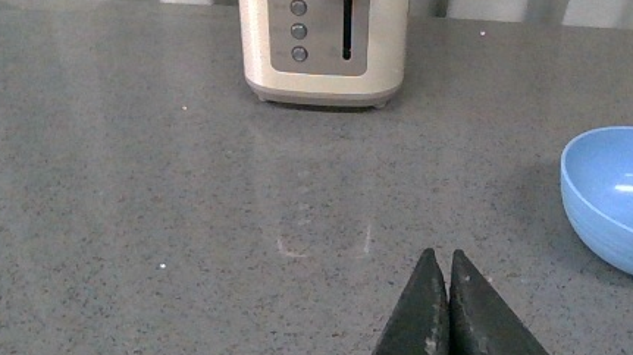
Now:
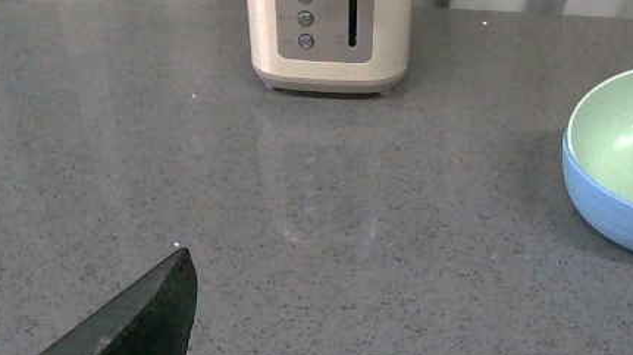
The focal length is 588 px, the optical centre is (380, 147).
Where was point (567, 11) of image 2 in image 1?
[566, 20]
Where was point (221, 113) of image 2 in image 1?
[212, 126]
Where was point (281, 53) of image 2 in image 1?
[274, 66]
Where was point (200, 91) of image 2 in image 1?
[191, 103]
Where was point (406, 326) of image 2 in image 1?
out of view
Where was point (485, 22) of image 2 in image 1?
[483, 32]
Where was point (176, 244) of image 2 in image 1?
[163, 265]
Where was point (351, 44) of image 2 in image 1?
[345, 57]
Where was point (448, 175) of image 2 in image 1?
[444, 193]
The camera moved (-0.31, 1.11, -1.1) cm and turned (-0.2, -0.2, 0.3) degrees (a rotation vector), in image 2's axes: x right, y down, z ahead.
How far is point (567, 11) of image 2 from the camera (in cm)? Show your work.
In image 1: (566, 20)
Lens distortion: small
Corrected for the turn = (566, 20) rotated by (0.2, 0.2, -0.3) degrees = (568, 17)
Disparity in y = 17 - 11 = 6 px, too small to triangulate
Depth ≈ 77.6 cm
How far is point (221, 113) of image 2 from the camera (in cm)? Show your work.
In image 1: (212, 126)
Lens distortion: small
Corrected for the turn = (212, 126) rotated by (0.2, 0.2, -0.3) degrees = (214, 125)
Disparity in y = 125 - 113 = 12 px
Pixels from centre = 125 - 147 = -22 px
Depth = (focal length × move down - pixels from centre × move ahead) / disparity = (588 × 1.11 - (-22) × (-1.1)) / 12 = (652.68 - 24.2) / 12 = 628.48 / 12 = 52.4 cm
